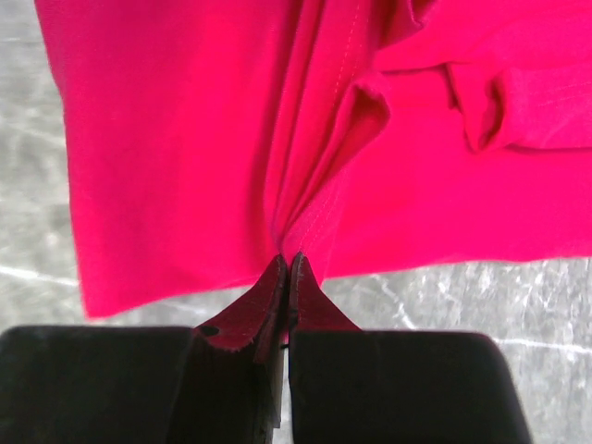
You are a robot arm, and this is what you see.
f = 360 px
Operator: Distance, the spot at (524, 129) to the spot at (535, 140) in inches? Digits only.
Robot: 0.5
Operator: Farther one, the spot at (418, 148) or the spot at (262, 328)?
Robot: spot at (418, 148)
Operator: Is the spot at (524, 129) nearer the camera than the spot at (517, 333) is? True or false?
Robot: True.
